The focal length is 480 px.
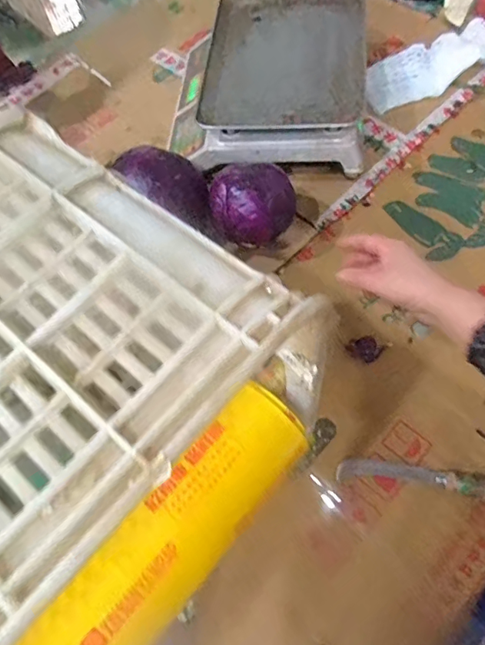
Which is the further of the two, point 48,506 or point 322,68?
point 322,68

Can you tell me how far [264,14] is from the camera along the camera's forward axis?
81.8 cm

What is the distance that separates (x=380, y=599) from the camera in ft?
1.620

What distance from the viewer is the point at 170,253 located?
11.91 inches

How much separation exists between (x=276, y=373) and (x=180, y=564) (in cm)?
18.3

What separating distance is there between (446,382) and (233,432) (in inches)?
12.76

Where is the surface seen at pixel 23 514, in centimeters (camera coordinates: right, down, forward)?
(-10.8, 9.6, 24.1)

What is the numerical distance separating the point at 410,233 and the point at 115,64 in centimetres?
68.5

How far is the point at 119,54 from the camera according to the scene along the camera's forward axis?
992 mm

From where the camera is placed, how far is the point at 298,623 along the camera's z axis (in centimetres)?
49.8

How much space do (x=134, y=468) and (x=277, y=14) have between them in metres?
0.831

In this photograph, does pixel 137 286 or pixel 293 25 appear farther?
pixel 293 25

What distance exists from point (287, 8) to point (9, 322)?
774 millimetres

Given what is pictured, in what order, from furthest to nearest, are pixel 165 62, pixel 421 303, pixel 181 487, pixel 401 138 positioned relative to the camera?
pixel 165 62 → pixel 401 138 → pixel 421 303 → pixel 181 487

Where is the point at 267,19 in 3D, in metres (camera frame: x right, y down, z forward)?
(0.042, -0.507, 0.815)

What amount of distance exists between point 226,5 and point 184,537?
83.6 centimetres

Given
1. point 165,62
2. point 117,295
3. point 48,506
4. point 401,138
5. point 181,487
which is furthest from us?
point 165,62

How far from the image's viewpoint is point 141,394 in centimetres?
26.1

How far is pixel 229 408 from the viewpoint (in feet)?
1.421

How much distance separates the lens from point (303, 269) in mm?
704

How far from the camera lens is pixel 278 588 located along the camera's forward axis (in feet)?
1.685

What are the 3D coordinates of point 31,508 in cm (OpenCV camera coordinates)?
(-10.5, 9.3, 24.2)

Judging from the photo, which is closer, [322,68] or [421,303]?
[421,303]
